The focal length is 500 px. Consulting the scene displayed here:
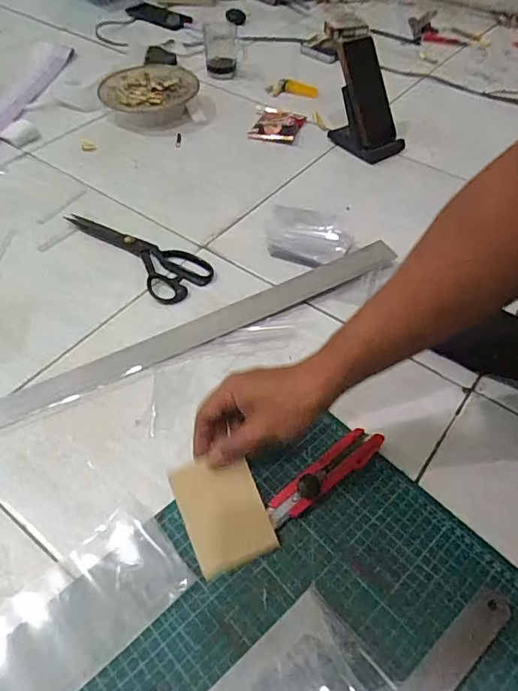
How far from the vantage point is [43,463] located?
49.5 centimetres

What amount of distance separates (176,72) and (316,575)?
89.3 cm

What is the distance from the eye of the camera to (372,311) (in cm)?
41.3

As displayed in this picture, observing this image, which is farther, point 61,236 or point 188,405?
point 61,236

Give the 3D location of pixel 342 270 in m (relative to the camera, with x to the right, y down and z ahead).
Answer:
(0.110, -0.099, 0.659)

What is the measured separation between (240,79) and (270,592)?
98.5cm

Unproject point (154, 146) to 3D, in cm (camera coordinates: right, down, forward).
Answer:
(-18.1, -34.4, 86.8)

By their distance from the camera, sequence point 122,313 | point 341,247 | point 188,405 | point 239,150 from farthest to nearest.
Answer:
point 239,150, point 341,247, point 122,313, point 188,405

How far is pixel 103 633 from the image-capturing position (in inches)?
15.77

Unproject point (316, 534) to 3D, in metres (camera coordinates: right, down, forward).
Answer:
(0.052, 0.171, 0.454)

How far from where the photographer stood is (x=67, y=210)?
28.78 inches

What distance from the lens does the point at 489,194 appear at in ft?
1.204

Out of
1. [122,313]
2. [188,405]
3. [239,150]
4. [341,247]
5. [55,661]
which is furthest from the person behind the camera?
[239,150]

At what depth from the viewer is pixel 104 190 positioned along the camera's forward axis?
78.2cm

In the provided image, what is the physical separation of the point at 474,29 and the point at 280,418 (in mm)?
1270

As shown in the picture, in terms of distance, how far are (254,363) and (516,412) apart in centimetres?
29.1

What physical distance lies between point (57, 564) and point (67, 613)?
43mm

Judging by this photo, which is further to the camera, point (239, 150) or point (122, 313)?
point (239, 150)

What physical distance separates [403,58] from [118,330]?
3.167 feet

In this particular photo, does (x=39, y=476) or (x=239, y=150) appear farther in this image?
(x=239, y=150)

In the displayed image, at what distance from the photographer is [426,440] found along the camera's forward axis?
519mm

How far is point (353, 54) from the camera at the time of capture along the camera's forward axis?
2.666ft

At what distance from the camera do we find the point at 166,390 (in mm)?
553
